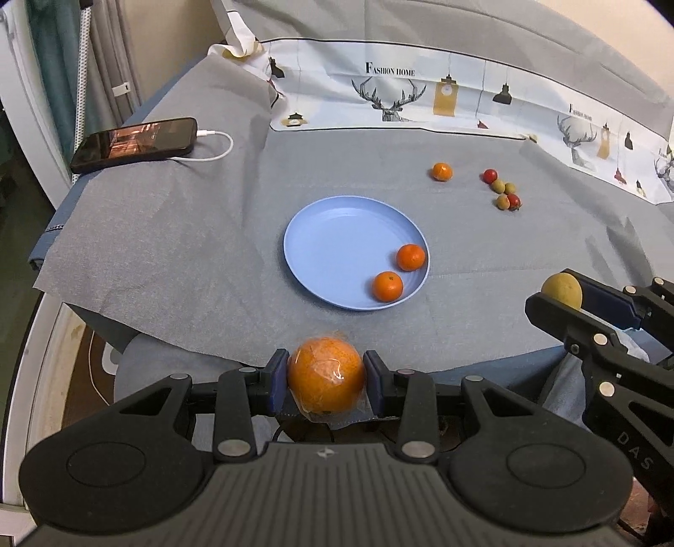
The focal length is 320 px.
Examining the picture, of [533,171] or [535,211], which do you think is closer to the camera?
[535,211]

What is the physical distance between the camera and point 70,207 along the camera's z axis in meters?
0.241

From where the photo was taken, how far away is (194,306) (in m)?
0.272

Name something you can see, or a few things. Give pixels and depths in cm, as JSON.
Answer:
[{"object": "printed white cloth", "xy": [463, 100], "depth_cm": 67.0}, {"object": "phone", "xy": [135, 144], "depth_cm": 29.1}, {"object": "blue plate", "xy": [337, 235], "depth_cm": 44.5}, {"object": "large orange", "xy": [325, 381], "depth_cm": 12.0}]

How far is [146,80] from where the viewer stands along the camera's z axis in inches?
30.24

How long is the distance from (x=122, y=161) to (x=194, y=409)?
1.050ft

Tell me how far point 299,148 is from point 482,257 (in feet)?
1.293

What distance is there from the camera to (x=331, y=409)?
11.9cm

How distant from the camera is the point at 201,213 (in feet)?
1.054

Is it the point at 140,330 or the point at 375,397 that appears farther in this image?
the point at 140,330

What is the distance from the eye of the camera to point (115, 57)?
0.510 meters

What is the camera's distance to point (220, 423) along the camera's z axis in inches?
2.72

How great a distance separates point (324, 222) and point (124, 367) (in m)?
0.329

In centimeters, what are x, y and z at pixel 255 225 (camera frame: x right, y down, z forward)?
(-10.4, -7.9, 43.2)

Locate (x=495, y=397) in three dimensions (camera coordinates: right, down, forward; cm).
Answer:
(5.1, 3.6, 8.2)

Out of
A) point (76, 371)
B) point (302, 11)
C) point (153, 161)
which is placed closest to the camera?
point (153, 161)

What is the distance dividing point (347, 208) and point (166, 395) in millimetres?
422

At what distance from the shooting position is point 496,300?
41.0cm
